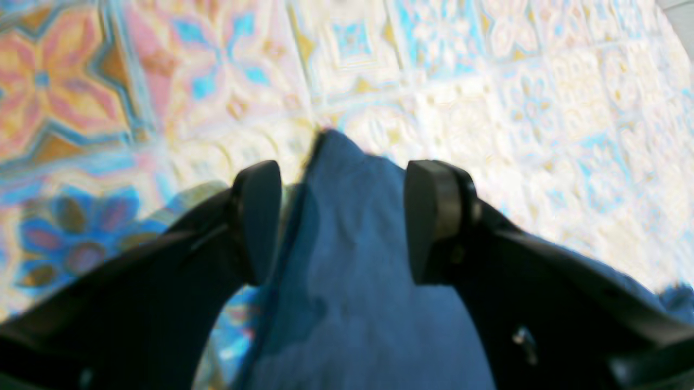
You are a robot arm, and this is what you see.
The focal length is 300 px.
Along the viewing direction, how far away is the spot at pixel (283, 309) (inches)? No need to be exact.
approx. 7 in
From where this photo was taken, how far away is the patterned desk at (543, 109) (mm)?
approx. 295 mm
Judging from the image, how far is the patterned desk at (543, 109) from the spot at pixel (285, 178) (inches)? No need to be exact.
approx. 11 in
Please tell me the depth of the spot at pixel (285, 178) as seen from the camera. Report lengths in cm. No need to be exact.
approx. 19 cm
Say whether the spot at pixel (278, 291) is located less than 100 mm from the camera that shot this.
no
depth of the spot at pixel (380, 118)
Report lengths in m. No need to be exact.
approx. 0.22 m
